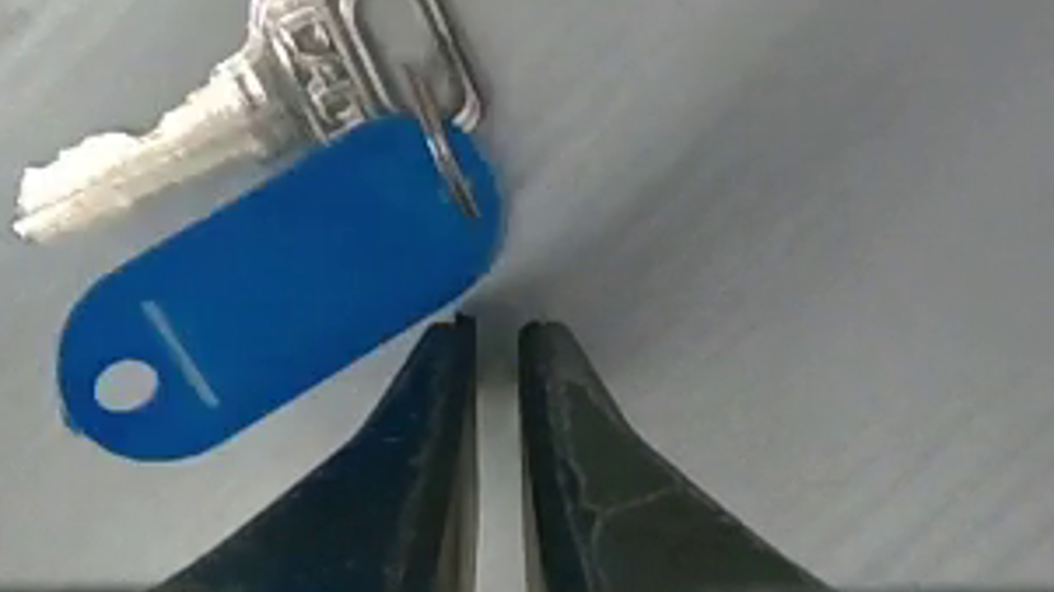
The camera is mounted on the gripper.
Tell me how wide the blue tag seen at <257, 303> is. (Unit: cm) 2.0 centimetres
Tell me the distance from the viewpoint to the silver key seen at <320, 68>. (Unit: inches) 5.7 inches
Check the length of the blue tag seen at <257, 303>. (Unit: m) 0.049 metres
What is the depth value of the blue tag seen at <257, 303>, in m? 0.139 metres
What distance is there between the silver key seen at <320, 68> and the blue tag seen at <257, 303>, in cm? 2.6 centimetres
